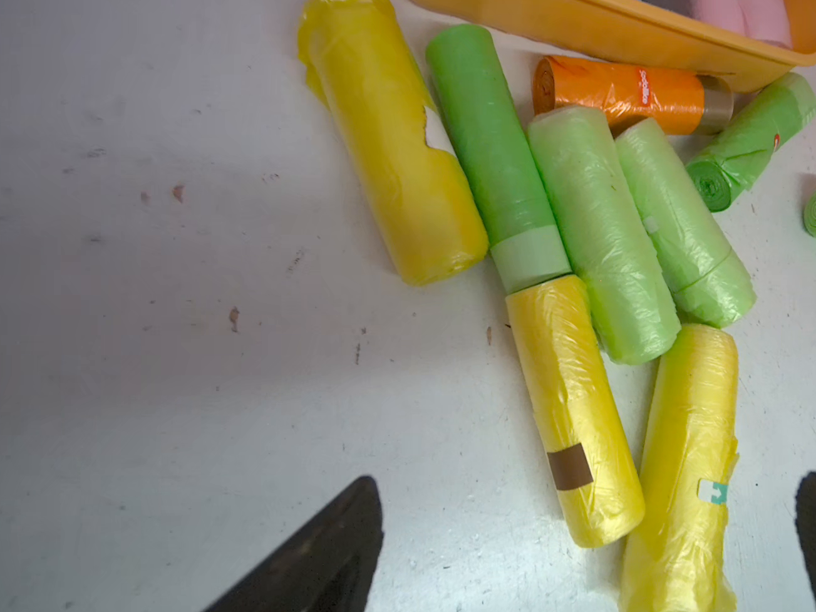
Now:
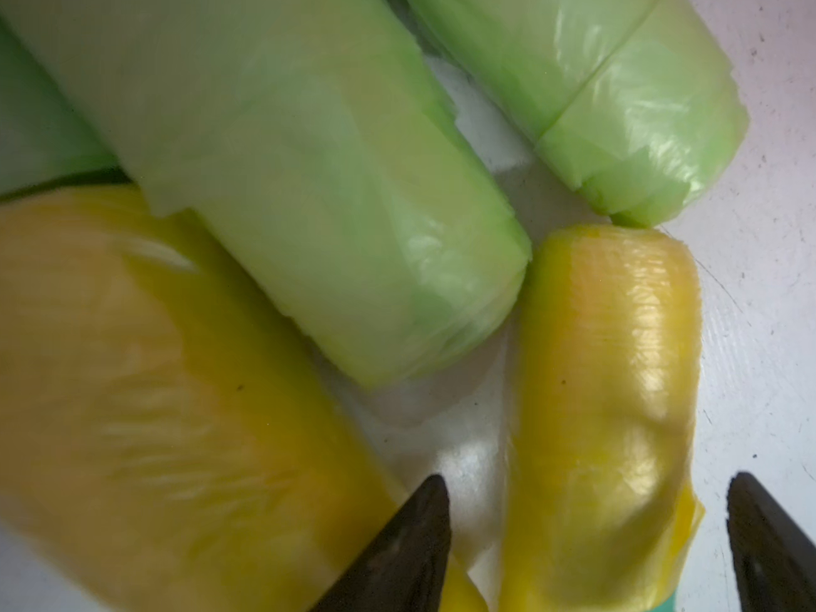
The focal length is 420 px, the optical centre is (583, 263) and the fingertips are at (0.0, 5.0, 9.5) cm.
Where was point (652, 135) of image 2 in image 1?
[724, 293]
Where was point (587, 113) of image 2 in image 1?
[704, 283]
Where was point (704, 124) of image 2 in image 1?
[742, 294]
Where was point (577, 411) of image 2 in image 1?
[693, 390]
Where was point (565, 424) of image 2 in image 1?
[688, 395]
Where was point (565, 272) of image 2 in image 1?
[691, 335]
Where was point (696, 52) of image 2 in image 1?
[740, 271]
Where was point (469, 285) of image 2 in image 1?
[666, 330]
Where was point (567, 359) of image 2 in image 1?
[691, 366]
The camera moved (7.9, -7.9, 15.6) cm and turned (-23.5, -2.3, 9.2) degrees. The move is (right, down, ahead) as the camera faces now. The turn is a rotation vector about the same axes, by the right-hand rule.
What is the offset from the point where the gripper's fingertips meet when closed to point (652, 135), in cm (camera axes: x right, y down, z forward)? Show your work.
Match in image 1: (724, 293)
Lens distortion: small
With the camera's turn undone = (724, 293) rotated by (23.5, 2.3, -9.2) degrees = (742, 87)
Parallax in x = 742 - 652 = 90 px
Pixels from centre = 742 - 583 = 159 px
Depth = (focal length * move right - pixels from centre * move ahead) / parallax = (420 * 7.9 - 159 * 15.6) / 90 = (3318 - 2480.4) / 90 = 837.6 / 90 = 9.3 cm
Right of the camera = (x - centre x) * depth / focal length = (652 - 583) * 9.3 / 420 = 1.5 cm
Down from the camera = (y - centre y) * depth / focal length = (135 - 263) * 9.3 / 420 = -2.8 cm
From the fingertips = (right, down, depth) - fingertips = (1.5, -2.8, 9.3) - (0.0, 5.0, 9.5) = (1.5, -7.8, -0.2) cm
Between the fingers? no
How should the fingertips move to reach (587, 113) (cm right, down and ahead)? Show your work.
Match in image 1: (704, 283)
Lens distortion: small
With the camera's turn undone = (704, 283) rotated by (23.5, 2.3, -9.2) degrees = (720, 80)
Parallax in x = 720 - 587 = 133 px
Pixels from centre = 720 - 583 = 137 px
Depth = (focal length * move right - pixels from centre * move ahead) / parallax = (420 * 7.9 - 137 * 15.6) / 133 = (3318 - 2137.2) / 133 = 1180.8 / 133 = 8.9 cm
Right of the camera ≈ 0.1 cm
Down from the camera ≈ -3.0 cm
From the fingertips = (right, down, depth) - fingertips = (0.1, -3.0, 8.9) - (0.0, 5.0, 9.5) = (0.1, -8.0, -0.6) cm
Between the fingers? no
